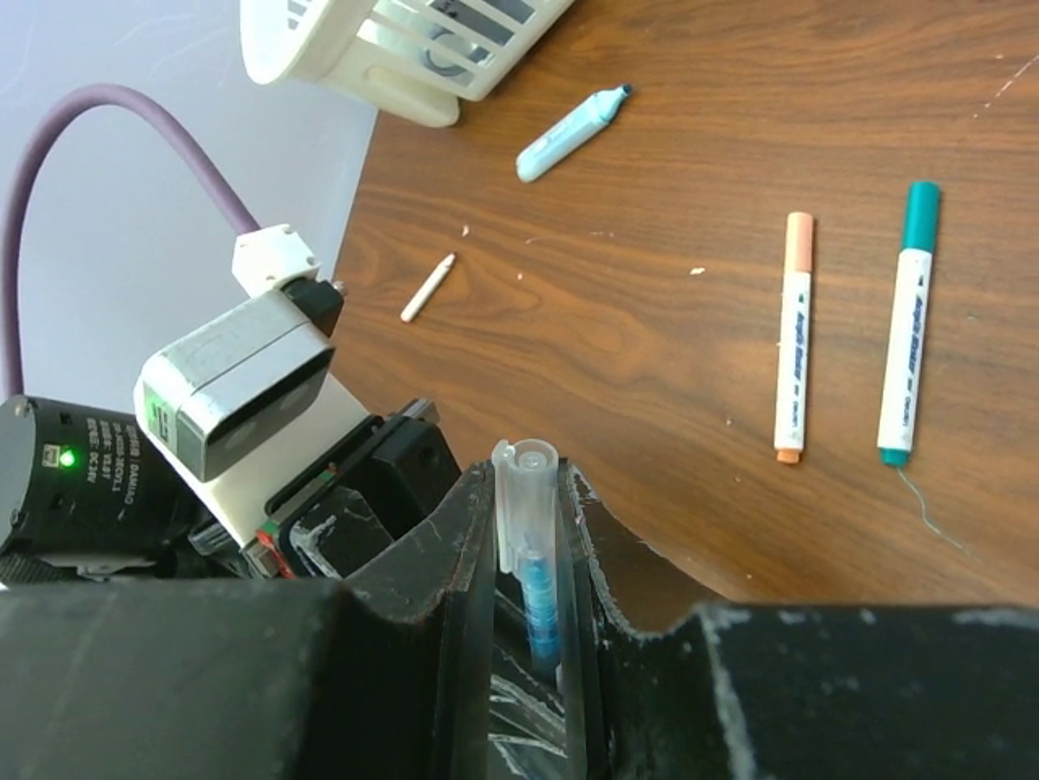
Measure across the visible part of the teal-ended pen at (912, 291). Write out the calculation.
Actual span ≈ 12.2 cm
Endpoints: (893, 467), (924, 182)
Span in pixels = √((924 - 893)² + (467 - 182)²) = 287 px
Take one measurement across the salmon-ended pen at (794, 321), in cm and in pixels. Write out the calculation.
Actual span ≈ 12.2 cm
Endpoints: (788, 463), (800, 213)
Span in pixels = √((800 - 788)² + (463 - 213)²) = 250 px
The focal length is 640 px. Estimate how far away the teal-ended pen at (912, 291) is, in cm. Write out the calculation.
Depth = focal length · actual span / span in pixels = 640 · 12.2 / 287 = 27.2 cm
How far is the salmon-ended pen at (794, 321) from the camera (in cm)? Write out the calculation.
Depth = focal length · actual span / span in pixels = 640 · 12.2 / 250 = 31.2 cm
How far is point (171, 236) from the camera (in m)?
0.622
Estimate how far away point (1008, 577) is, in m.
0.241
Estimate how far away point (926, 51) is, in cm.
28.5
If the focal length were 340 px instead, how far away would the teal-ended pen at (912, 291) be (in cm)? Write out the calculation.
Depth = focal length · actual span / span in pixels = 340 · 12.2 / 287 = 14.5 cm
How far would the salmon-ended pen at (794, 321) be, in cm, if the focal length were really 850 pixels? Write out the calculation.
Depth = focal length · actual span / span in pixels = 850 · 12.2 / 250 = 41.5 cm
